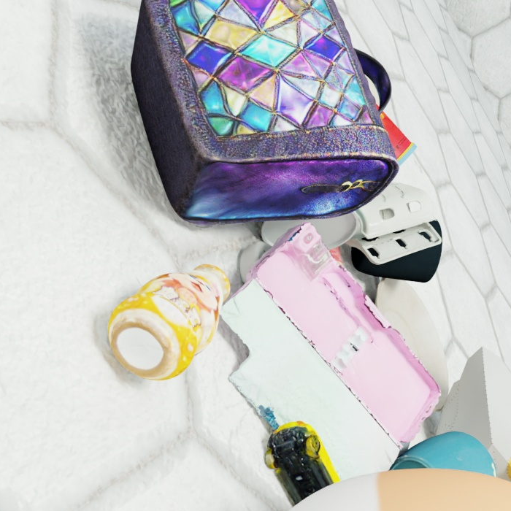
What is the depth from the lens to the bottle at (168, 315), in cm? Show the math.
Edge pixels: (108, 322), (219, 322)
Actual span parallel to the image plane: about 8.0 cm
Span in pixels = 219 - 108 = 111 px
Focal length: about 670 px
Depth = focal length * actual span / span in pixels = 670 * 8.0 / 111 = 48.3 cm
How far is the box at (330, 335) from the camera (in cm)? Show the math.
Edge pixels: (247, 274), (397, 458)
Actual span parallel to the image plane: about 21.8 cm
Span in pixels = sqrt((397 - 247)^2 + (458 - 274)^2) = 237 px
Depth = focal length * actual span / span in pixels = 670 * 21.8 / 237 = 61.6 cm
